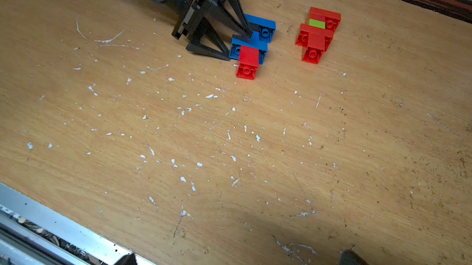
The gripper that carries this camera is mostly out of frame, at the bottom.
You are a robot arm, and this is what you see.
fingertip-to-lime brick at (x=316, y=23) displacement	right 15.6 cm, up 10.3 cm and forward 39.4 cm
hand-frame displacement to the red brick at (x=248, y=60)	right 2.2 cm, up 4.9 cm and forward 30.6 cm
